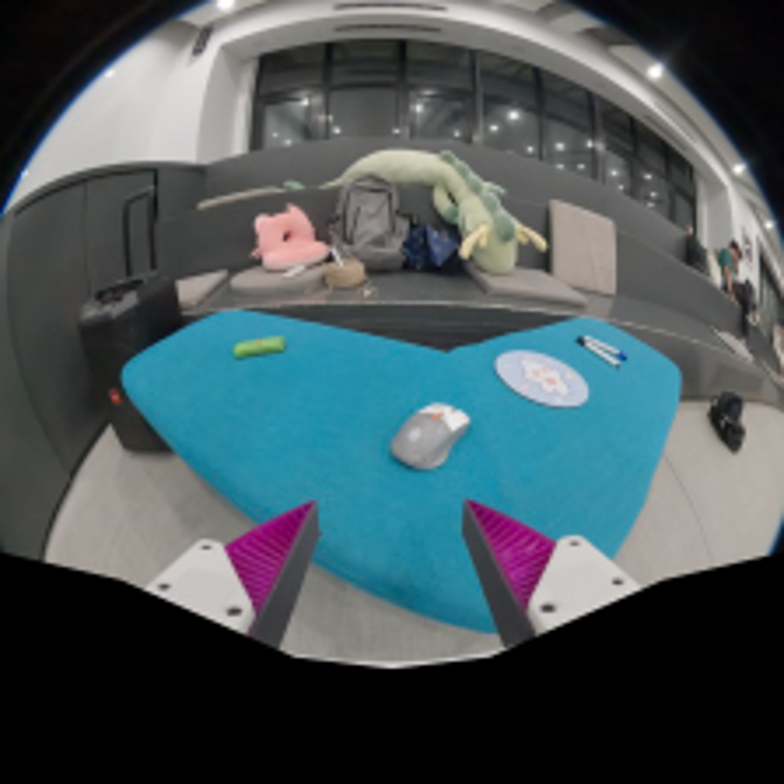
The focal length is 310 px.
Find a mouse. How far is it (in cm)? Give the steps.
Position in the image: (428, 435)
Endpoints: (409, 421), (450, 449)
Span in the image = sqrt((450 - 409)**2 + (449 - 421)**2) = 50 px
Physical span ~ 6.2 cm
Depth = focal length * physical span / span in the image = 310 * 6.2 / 50 = 38.4 cm
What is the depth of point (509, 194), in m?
1.573
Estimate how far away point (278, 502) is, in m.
0.316
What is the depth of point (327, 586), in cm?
59.5
